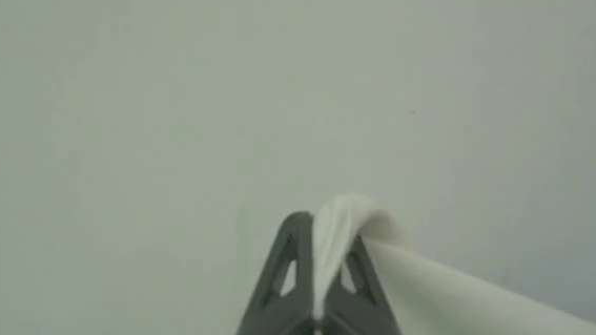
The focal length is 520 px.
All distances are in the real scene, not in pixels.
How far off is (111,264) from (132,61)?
8.9 cm

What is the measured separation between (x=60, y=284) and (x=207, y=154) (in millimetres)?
90

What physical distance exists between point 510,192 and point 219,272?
132mm

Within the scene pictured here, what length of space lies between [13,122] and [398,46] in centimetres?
15.4

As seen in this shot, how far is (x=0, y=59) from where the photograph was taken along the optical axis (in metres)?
0.203

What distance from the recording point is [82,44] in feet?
0.660

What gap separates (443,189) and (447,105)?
0.037m

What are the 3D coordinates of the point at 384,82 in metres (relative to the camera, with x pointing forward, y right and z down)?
(0.205, 0.034, -0.034)

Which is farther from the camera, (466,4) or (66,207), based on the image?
(66,207)

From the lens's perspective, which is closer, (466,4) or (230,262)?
(466,4)

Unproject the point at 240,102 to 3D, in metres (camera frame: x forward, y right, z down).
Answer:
(0.208, -0.023, -0.026)

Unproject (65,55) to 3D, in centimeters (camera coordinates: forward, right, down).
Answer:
(20.3, -8.8, -4.3)

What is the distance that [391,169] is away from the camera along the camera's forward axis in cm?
21.8

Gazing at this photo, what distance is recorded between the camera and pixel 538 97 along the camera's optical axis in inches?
8.15

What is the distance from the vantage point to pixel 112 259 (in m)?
0.232

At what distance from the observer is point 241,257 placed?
0.760 ft

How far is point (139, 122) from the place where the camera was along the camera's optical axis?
0.693 feet

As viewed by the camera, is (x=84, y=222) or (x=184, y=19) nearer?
(x=184, y=19)

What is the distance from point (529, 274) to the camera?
234 millimetres

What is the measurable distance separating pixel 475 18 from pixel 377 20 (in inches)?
1.51

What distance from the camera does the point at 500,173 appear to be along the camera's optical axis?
0.218 metres
